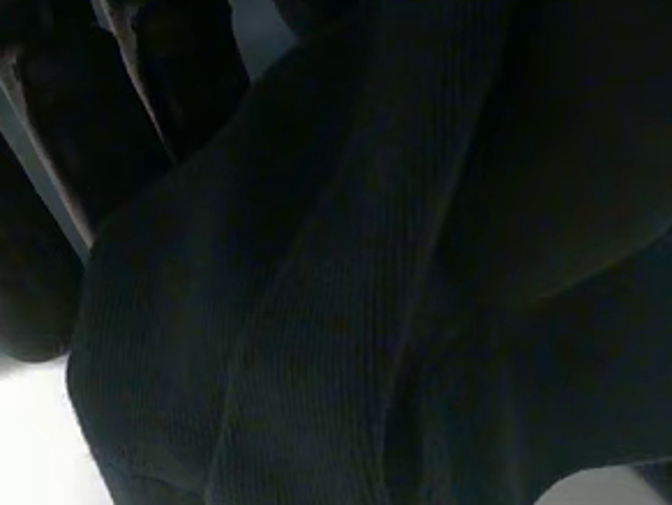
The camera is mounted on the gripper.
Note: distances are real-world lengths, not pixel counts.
**How far does pixel [21, 423] sit from pixel [10, 395]?**
1.6 cm

**How far does pixel [31, 501] sit from pixel [47, 443]?**
2.1 cm

**How far does pixel [70, 487] sit from pixel [42, 425]?**
3.2 cm

**For this image, determine the depth of pixel [10, 395].**
31.9 cm

**depth from camera for pixel [70, 487]**
28.1 cm

